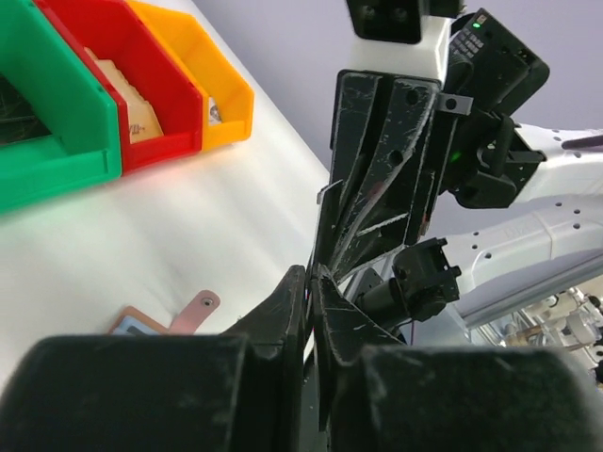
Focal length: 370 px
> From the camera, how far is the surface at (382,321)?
about 51.0 centimeters
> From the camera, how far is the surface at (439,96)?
about 20.1 centimeters
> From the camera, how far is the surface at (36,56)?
about 31.1 centimeters
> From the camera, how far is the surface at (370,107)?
about 20.1 centimeters
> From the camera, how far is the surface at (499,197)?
about 31.1 centimeters
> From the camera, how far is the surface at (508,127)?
about 28.2 centimeters
